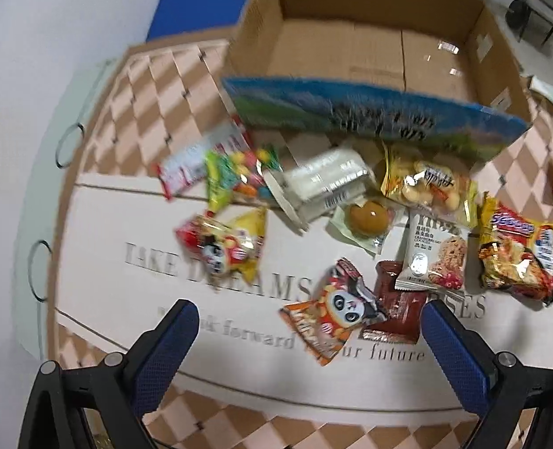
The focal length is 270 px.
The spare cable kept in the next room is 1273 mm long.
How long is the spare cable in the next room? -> 1273 mm
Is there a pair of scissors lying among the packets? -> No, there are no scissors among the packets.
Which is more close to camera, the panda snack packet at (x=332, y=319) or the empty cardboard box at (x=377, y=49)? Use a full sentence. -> Between the panda snack packet at (x=332, y=319) and the empty cardboard box at (x=377, y=49), the lens is nearest to the panda snack packet.
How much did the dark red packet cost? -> I can't tell its price from the photo.
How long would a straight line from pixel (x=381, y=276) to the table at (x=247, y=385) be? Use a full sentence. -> The distance of pixel (x=381, y=276) from the table at (x=247, y=385) is about 200mm.
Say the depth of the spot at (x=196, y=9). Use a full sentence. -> In this image, the depth of the spot at (x=196, y=9) is roughly 688mm.
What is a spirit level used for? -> It is used to check whether a surface is perfectly horizontal or vertical.
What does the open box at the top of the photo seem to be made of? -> Cardboard
